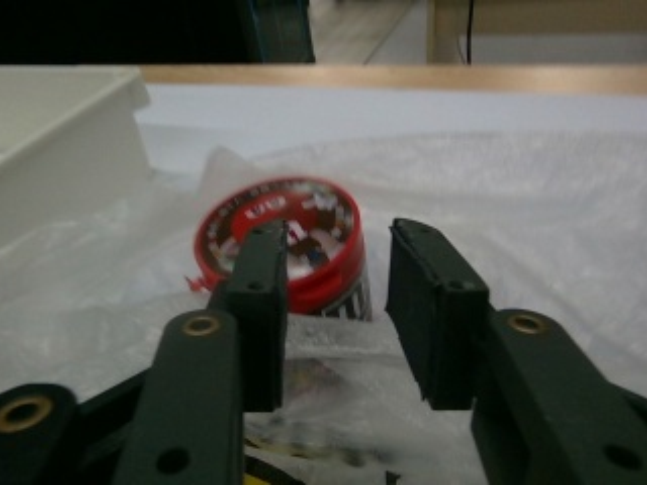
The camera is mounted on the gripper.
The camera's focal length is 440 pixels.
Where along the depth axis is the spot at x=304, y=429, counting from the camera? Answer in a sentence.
In camera coordinates, the spot at x=304, y=429 has a depth of 17.6 cm.

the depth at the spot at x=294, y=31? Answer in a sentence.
The spot at x=294, y=31 lies at roughly 187.0 cm from the camera.

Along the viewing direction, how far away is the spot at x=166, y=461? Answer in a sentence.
As far as I can tell, the spot at x=166, y=461 is 4.8 cm from the camera.

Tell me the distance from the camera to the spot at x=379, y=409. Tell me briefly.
The spot at x=379, y=409 is at a depth of 17.7 cm.

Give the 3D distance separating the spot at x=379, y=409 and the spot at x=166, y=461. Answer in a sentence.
The distance from the spot at x=379, y=409 to the spot at x=166, y=461 is 14.2 cm.

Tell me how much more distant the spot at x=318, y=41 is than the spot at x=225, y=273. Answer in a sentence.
The additional distance from the camera to the spot at x=318, y=41, beyond the spot at x=225, y=273, is 239.9 cm.

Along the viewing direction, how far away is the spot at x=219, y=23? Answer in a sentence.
The z-distance from the camera to the spot at x=219, y=23 is 150.4 cm.

